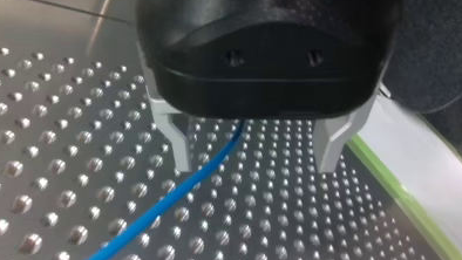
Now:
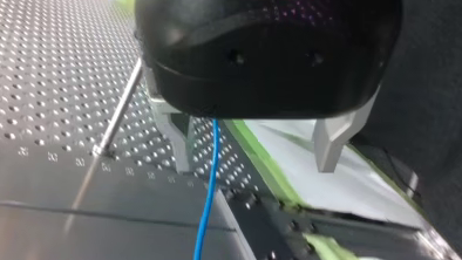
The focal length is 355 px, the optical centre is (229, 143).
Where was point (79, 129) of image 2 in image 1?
out of view
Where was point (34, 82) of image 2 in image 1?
out of view
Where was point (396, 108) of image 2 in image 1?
out of view
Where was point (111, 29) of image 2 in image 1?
out of view
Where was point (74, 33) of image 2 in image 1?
out of view
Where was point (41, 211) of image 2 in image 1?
[97, 18]
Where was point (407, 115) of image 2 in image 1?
out of view
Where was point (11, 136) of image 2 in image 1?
out of view
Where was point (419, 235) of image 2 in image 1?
hidden
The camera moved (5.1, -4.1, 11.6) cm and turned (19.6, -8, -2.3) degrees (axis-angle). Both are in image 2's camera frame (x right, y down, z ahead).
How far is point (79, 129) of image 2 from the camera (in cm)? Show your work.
In image 1: out of view, so can't triangulate
Estimated depth ~ 31.7 cm
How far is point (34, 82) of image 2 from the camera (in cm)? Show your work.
In image 1: out of view, so can't triangulate
Estimated depth ~ 34.3 cm
